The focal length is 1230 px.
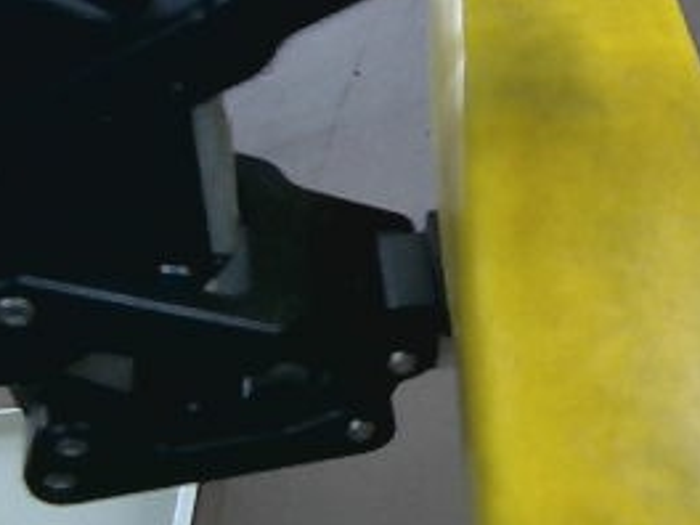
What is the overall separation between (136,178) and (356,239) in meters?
0.050

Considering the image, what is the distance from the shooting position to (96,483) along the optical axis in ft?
0.657

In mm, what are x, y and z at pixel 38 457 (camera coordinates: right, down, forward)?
(-46, 29, 194)

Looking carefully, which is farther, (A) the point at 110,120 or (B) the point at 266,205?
(B) the point at 266,205

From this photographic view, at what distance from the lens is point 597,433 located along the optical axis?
12.1 cm

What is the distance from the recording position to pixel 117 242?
0.529 ft

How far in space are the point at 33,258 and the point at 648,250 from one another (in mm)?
78

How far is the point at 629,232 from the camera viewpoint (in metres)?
0.131

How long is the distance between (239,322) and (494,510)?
0.063 metres

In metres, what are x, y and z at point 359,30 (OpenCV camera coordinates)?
(0.005, -0.119, 0.623)

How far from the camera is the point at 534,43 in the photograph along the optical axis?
145 mm

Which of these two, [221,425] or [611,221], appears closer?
[611,221]

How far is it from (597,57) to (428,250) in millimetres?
61

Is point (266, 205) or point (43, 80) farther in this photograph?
point (266, 205)

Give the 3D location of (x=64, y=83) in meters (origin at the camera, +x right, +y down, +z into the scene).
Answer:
(-0.031, -0.020, 0.139)

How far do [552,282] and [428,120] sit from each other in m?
0.439

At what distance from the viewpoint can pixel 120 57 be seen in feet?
0.448

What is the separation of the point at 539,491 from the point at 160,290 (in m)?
0.068

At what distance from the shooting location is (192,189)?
15.5 cm

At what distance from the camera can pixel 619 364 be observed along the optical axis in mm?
124

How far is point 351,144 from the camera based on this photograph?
59.9cm
